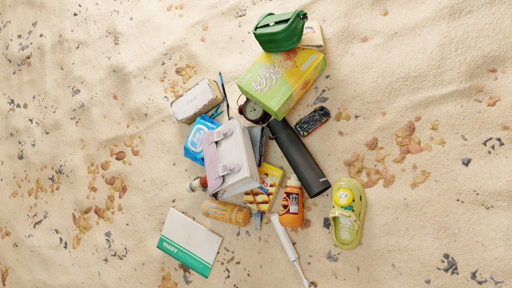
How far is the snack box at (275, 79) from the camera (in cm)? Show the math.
Edges: (316, 49), (264, 110)
Physical size ≈ 22.3 cm
Apparent size = √((316 − 264)² + (110 − 49)²) = 80 px
Focal length ≈ 370 px
Distance = focal length × physical size / apparent size = 370 × 22.3 / 80 = 103.1 cm
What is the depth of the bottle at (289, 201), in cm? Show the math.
Edges: (292, 173), (292, 227)
Physical size ≈ 15.1 cm
Apparent size = 227 − 173 = 54 px
Distance = focal length × physical size / apparent size = 370 × 15.1 / 54 = 103.5 cm
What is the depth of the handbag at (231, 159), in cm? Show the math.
Edges: (221, 125), (237, 194)
Physical size ≈ 20.1 cm
Apparent size = √((237 − 221)² + (194 − 125)²) = 71 px
Distance = focal length × physical size / apparent size = 370 × 20.1 / 71 = 104.7 cm
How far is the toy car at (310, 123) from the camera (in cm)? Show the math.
Edges: (296, 132), (328, 109)
Physical size ≈ 10.8 cm
Apparent size = √((328 − 296)² + (132 − 109)²) = 39 px
Distance = focal length × physical size / apparent size = 370 × 10.8 / 39 = 102.5 cm
